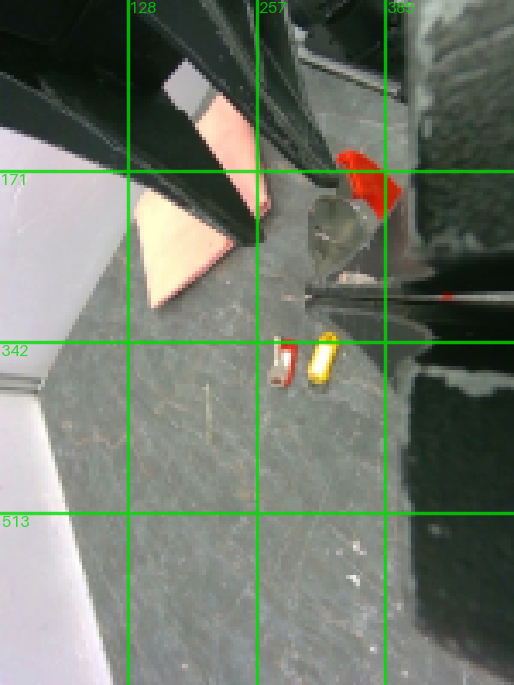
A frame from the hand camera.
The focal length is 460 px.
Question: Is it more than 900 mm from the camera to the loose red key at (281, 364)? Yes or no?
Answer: no

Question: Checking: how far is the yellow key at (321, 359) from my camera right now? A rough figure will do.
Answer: 442 mm

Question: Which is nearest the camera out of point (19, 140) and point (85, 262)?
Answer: point (19, 140)

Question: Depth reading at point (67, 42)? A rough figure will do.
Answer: 138 mm

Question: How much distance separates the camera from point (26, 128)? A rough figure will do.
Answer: 134 mm

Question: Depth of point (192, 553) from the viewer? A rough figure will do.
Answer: 526 mm

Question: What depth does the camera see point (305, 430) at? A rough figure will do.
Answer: 449 mm

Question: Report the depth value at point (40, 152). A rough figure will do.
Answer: 648 mm

